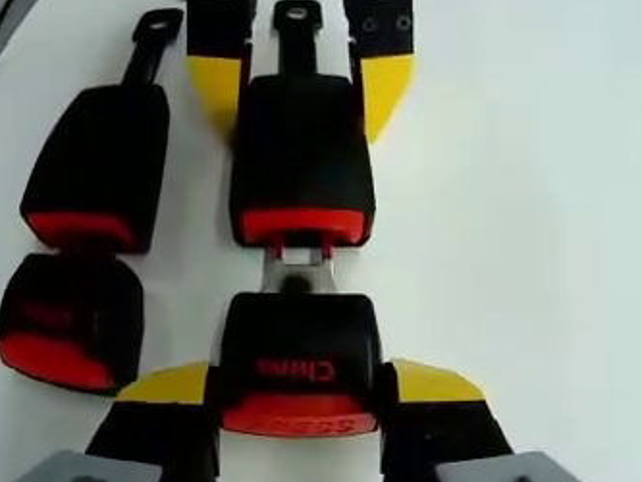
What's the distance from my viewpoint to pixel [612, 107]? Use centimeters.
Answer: 22.6 centimeters
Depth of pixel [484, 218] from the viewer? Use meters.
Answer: 0.178 meters
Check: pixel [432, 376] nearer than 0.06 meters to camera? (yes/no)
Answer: No
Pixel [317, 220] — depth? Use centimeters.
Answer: 13.8 centimeters
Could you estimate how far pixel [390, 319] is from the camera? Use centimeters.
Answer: 15.5 centimeters
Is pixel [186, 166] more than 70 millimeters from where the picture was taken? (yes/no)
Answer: Yes
